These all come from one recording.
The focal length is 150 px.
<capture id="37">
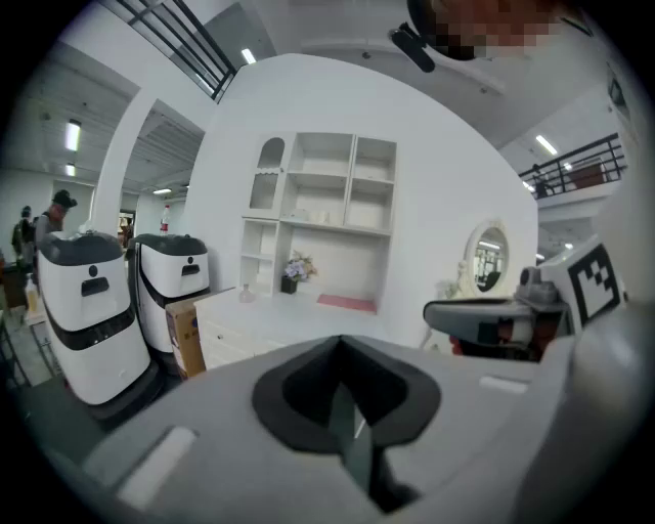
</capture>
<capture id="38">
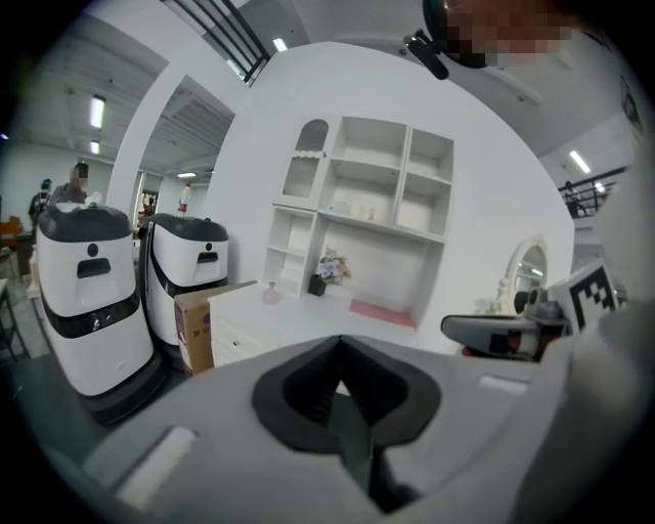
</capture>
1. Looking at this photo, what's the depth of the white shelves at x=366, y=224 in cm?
85.8
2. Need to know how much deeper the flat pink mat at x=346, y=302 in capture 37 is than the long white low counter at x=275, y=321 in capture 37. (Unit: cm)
37.0
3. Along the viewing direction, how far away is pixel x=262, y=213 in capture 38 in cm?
119.2
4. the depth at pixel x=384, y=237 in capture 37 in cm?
104.8
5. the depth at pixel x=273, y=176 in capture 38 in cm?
114.5
